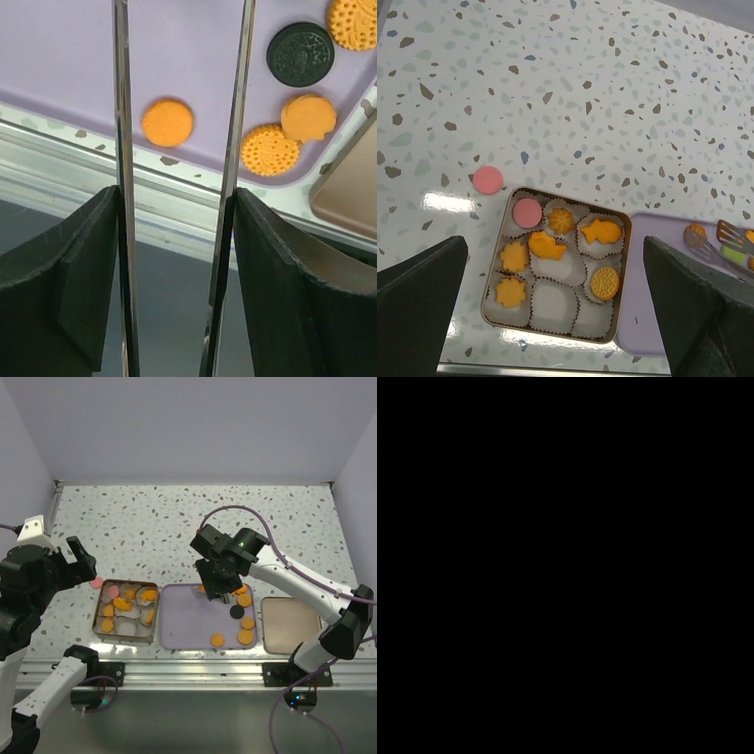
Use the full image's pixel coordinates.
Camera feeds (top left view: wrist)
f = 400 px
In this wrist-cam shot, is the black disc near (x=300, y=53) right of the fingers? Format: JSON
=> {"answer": true}
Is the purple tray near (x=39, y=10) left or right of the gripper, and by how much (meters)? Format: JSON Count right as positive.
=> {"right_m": -0.099}
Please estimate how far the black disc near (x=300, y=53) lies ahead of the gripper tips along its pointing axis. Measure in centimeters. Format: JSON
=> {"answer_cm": 14.7}
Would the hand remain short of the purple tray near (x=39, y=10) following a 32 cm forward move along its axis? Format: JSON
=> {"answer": false}
